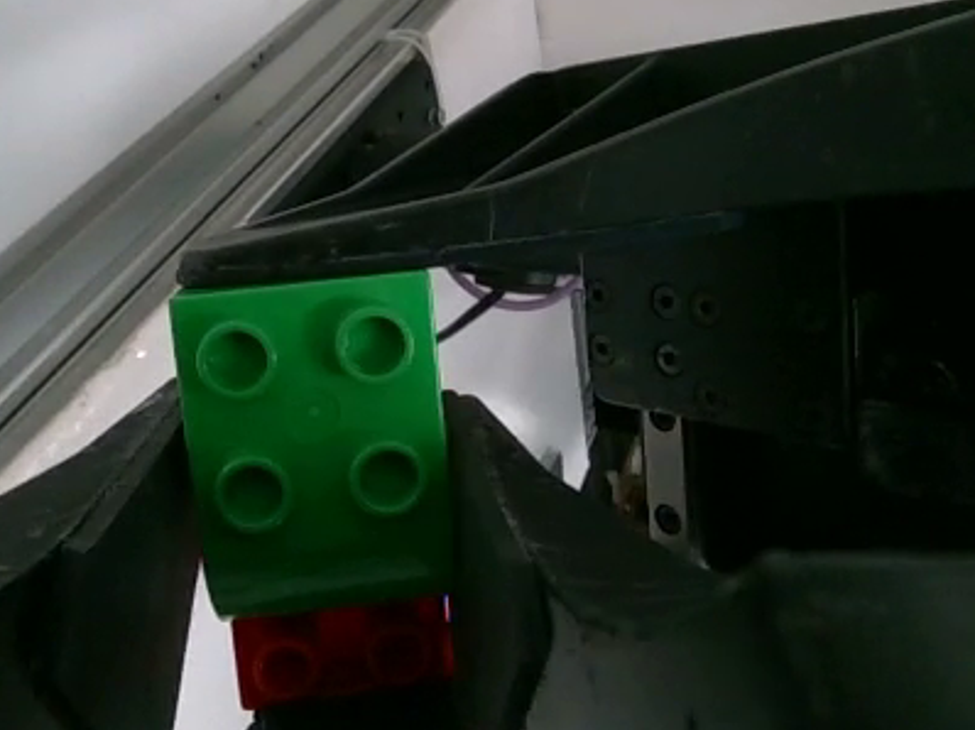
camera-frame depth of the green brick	0.121 m
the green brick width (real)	0.032 m
